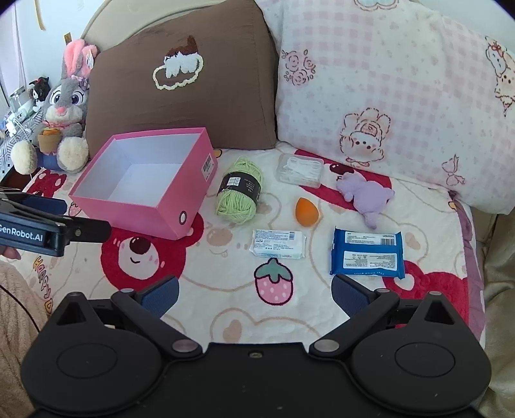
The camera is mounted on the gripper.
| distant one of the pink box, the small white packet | the pink box |
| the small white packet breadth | 0.04 metres |
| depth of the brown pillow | 0.38 metres |
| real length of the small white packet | 0.09 metres |
